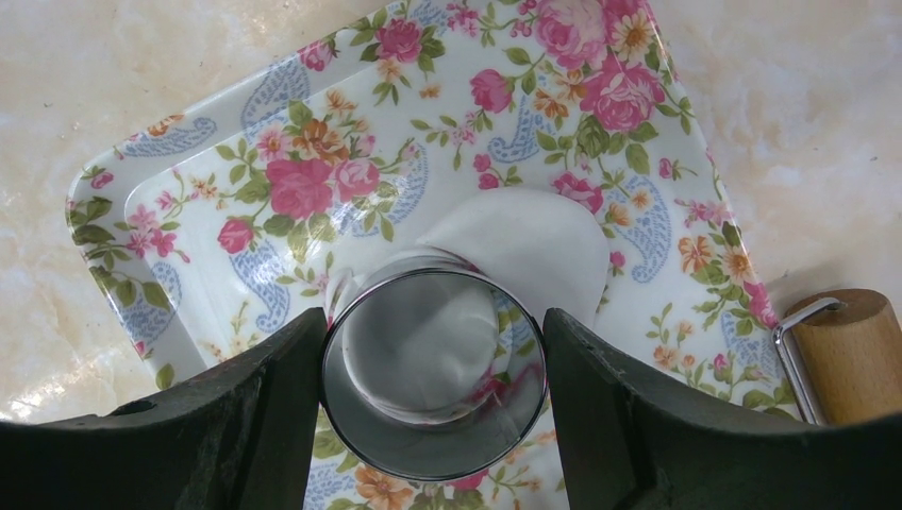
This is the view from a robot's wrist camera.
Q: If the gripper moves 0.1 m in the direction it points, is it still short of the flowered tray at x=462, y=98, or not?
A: no
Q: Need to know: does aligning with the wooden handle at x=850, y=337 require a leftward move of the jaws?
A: no
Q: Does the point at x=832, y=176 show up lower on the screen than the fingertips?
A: no
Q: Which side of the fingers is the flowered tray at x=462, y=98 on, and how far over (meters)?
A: right by 0.008
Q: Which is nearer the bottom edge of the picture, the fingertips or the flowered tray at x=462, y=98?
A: the fingertips
